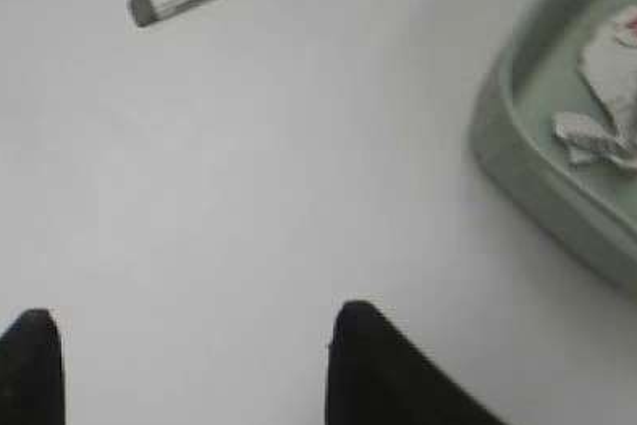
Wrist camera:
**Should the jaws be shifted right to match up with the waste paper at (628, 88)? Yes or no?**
Yes.

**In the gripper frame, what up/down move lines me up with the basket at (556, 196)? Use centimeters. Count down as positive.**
5.6

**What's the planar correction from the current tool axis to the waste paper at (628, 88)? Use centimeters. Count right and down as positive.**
20.9, 3.6

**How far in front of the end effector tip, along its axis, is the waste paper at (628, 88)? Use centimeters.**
26.2

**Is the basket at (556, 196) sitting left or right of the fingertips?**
right

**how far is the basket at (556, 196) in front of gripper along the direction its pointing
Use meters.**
0.182

